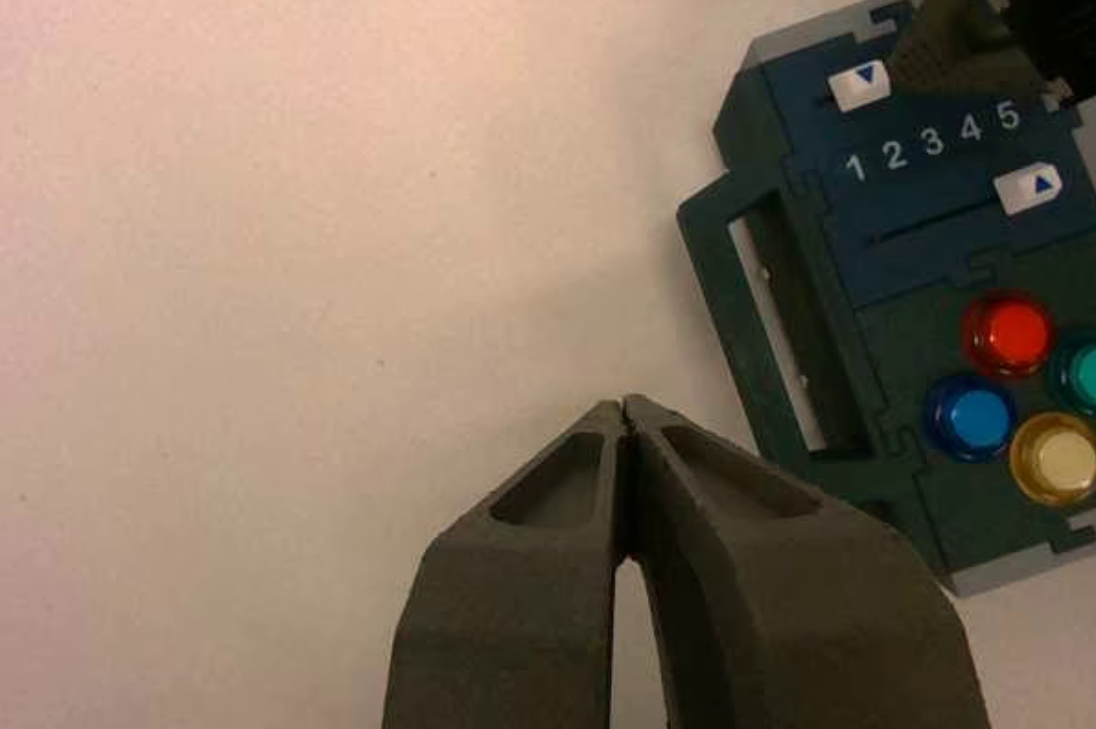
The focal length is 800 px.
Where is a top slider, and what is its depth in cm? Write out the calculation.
Pixel: (861, 83)
Edges: (833, 95), (889, 75)
Span in the image = sqrt((889 - 833)^2 + (95 - 75)^2) = 59 px
Real span: about 2.1 cm
Depth = focal length * real span / span in the image = 800 * 2.1 / 59 = 28.5 cm
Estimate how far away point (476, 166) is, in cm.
39.5
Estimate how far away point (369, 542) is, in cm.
38.1
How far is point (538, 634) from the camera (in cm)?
7.0
